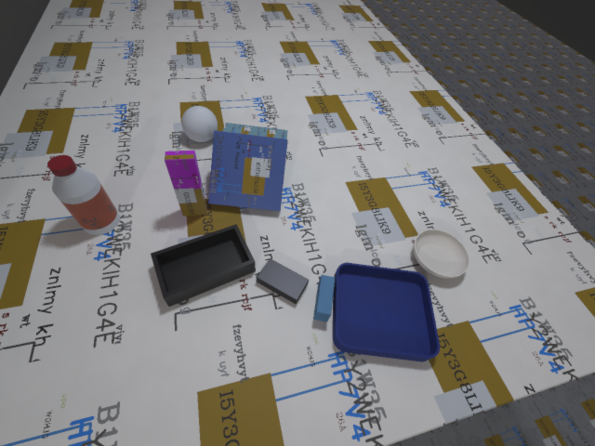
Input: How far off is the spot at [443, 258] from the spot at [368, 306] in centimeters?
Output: around 18.2 centimeters
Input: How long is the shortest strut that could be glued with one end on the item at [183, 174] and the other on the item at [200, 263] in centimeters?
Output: around 6.4 centimeters
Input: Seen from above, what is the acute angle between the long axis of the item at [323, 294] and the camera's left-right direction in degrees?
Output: around 80 deg
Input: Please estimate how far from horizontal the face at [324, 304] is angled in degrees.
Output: around 0 deg
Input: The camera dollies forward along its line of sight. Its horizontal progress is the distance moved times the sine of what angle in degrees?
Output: around 37 deg
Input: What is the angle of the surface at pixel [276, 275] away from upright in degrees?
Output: around 90 deg
